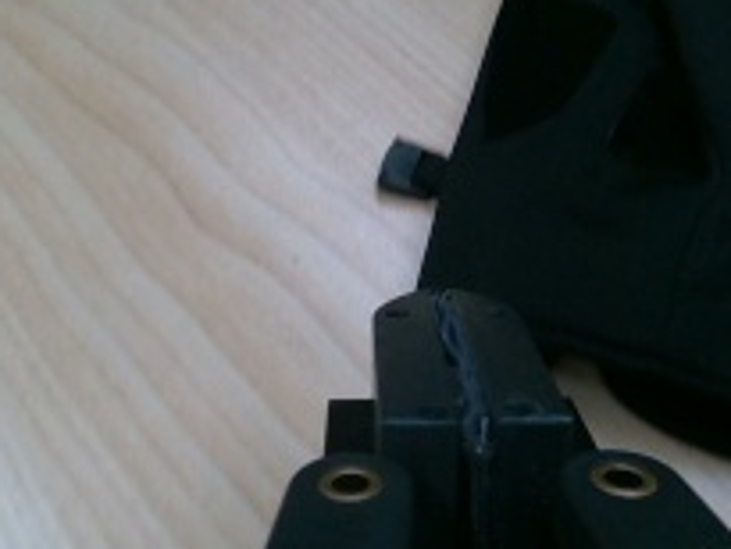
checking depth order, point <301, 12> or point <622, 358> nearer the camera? point <622, 358>
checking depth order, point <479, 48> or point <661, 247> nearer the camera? point <661, 247>
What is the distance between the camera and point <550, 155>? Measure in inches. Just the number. 6.6
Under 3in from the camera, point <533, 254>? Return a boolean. false
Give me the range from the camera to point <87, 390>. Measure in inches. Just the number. 6.1
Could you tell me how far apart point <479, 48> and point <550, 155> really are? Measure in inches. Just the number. 2.0
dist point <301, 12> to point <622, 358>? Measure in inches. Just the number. 5.2
